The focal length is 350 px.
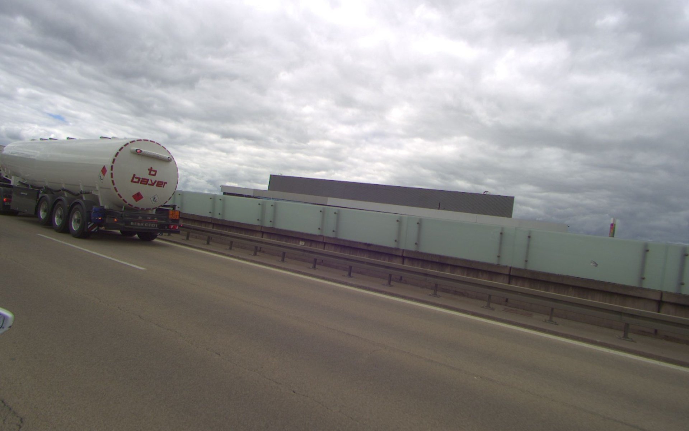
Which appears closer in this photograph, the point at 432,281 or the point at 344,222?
the point at 432,281

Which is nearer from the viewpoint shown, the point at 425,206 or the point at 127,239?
the point at 127,239

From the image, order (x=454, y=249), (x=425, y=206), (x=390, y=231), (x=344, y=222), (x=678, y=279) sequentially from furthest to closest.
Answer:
(x=425, y=206), (x=344, y=222), (x=390, y=231), (x=454, y=249), (x=678, y=279)

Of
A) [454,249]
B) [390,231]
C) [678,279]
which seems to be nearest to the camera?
[678,279]

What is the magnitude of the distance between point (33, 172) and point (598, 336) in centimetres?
1878

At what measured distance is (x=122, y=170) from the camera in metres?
10.4

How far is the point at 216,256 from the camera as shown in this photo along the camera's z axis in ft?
38.0

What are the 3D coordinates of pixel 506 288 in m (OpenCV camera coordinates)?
(3.67, 1.41, 8.13)

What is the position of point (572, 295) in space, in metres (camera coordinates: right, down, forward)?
(5.49, 1.62, 8.56)

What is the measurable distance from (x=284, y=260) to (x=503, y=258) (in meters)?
6.81

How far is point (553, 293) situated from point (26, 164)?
1875 cm

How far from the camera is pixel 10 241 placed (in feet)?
29.9

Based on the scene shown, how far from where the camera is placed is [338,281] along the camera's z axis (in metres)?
9.84

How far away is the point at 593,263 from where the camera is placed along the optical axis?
8280 millimetres

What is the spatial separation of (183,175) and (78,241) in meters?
3.61

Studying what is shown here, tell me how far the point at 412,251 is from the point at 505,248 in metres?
2.53

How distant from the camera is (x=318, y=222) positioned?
1267 centimetres

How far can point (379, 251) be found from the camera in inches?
444

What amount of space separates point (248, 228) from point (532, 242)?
33.3 feet

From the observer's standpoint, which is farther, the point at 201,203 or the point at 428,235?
the point at 201,203

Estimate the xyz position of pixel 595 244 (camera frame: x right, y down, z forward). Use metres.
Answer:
(5.88, 0.43, 8.35)

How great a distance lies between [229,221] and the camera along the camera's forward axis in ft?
49.2

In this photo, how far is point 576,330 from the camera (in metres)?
7.27
